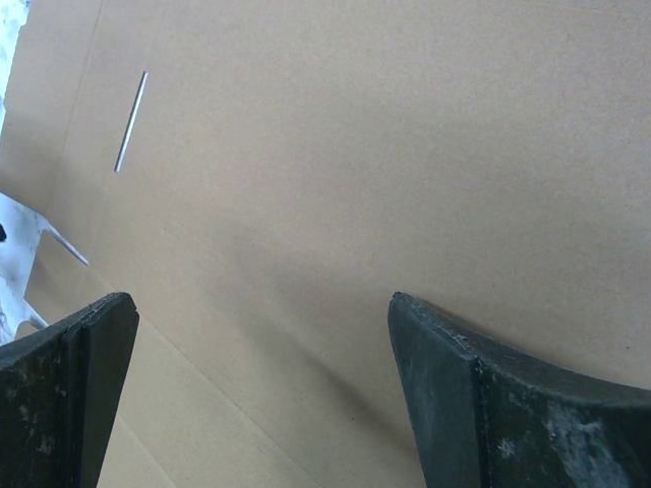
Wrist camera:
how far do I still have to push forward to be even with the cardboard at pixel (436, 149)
40 millimetres
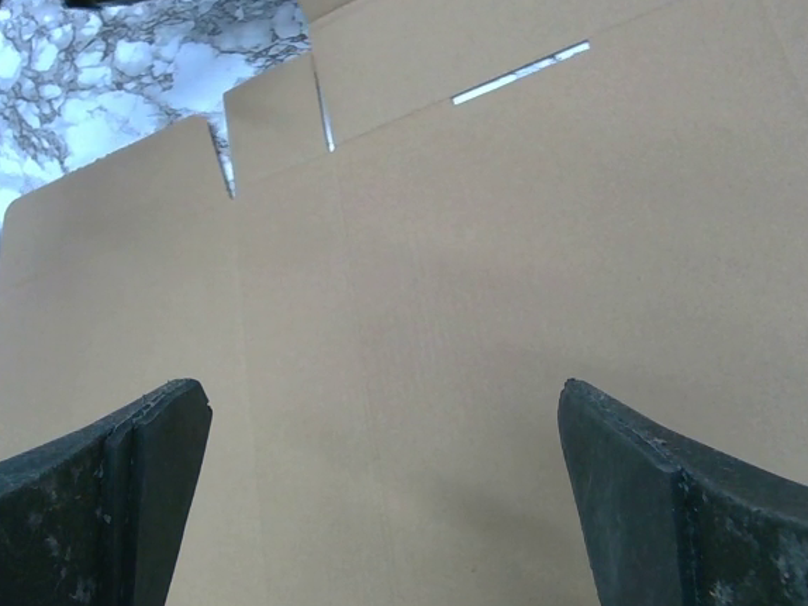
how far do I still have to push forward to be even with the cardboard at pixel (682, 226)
80 millimetres
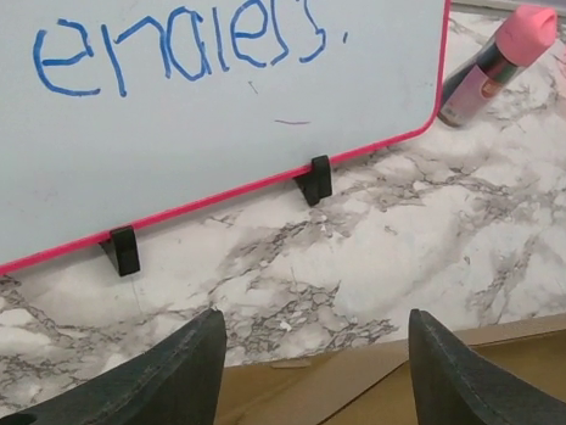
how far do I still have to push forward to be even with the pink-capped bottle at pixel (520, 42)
326 millimetres
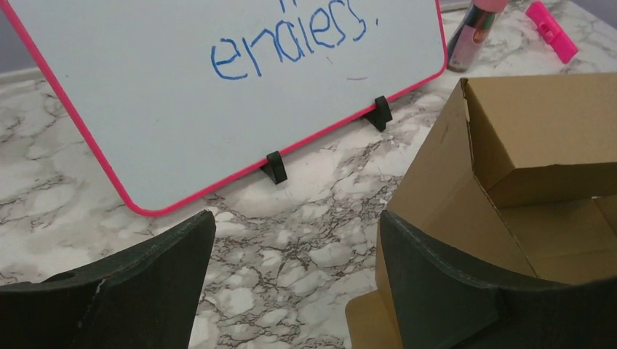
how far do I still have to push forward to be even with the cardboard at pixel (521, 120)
43 millimetres
